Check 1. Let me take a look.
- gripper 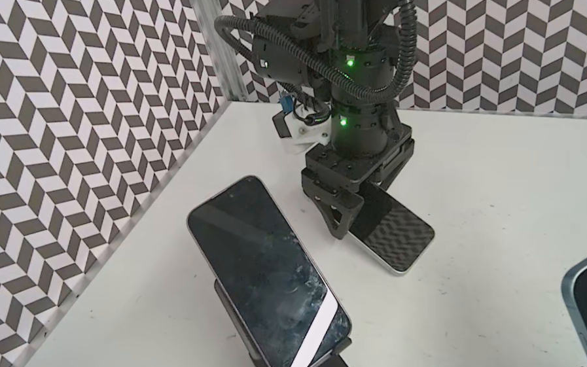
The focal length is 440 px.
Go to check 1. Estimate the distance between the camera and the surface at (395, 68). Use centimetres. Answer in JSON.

{"result_cm": 35.5}

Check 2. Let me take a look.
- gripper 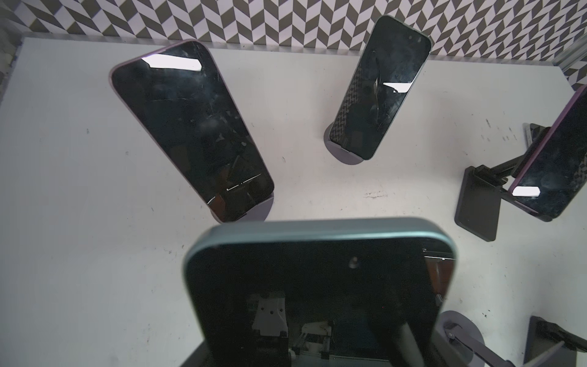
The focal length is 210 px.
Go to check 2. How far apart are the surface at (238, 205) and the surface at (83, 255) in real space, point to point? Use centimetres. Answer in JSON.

{"result_cm": 20.9}

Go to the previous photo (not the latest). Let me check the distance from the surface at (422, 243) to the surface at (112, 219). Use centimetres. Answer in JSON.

{"result_cm": 41.4}

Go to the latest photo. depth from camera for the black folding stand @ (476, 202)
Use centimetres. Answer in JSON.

{"result_cm": 35.6}

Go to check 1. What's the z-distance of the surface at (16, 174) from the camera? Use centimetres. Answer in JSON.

{"result_cm": 47.7}

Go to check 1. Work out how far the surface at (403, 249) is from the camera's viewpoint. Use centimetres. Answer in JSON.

{"result_cm": 46.1}

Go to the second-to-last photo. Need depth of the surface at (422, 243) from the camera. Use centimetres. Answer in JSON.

{"result_cm": 46.4}

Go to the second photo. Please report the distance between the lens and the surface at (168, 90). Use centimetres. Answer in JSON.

{"result_cm": 15.2}

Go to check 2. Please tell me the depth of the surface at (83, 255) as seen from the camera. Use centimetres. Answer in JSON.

{"result_cm": 25.0}

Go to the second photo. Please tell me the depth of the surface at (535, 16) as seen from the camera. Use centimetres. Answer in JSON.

{"result_cm": 42.5}

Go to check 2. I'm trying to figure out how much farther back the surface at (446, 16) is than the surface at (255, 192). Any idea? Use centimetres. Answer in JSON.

{"result_cm": 17.1}

